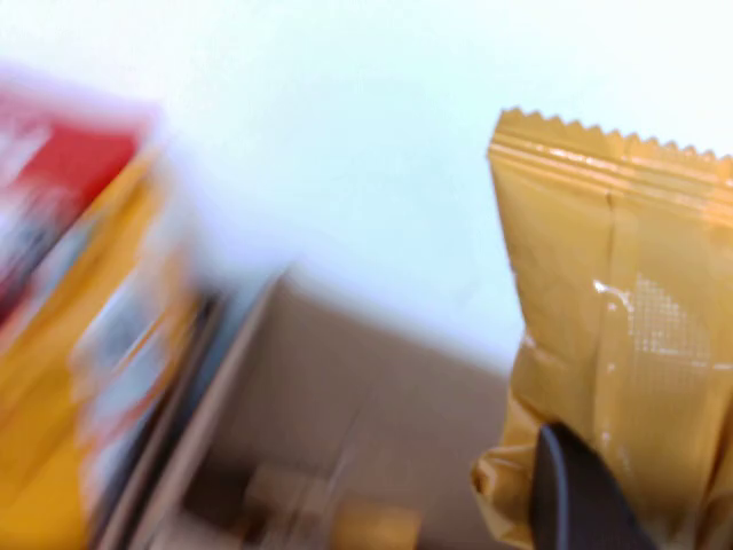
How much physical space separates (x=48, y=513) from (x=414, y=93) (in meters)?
0.27

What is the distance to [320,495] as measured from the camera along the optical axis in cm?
43.7

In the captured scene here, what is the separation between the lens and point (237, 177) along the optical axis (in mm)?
409

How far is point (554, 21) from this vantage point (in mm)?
327

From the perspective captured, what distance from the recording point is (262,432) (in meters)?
0.44

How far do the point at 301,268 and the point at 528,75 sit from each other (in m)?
0.18

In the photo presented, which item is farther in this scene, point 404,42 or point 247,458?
point 247,458

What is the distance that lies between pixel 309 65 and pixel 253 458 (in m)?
0.24

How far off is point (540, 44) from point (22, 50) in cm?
27.1

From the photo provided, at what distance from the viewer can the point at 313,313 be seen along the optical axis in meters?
0.46

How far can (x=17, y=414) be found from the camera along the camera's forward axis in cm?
31.4

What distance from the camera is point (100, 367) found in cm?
34.3

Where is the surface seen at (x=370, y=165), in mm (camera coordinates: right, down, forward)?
(3, -70, 392)

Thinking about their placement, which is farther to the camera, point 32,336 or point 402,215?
point 402,215

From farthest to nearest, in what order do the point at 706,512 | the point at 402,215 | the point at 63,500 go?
the point at 402,215 → the point at 63,500 → the point at 706,512

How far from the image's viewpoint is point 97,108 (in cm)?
38.8

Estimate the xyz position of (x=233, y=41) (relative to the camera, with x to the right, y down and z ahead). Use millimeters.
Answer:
(-67, -128, 359)
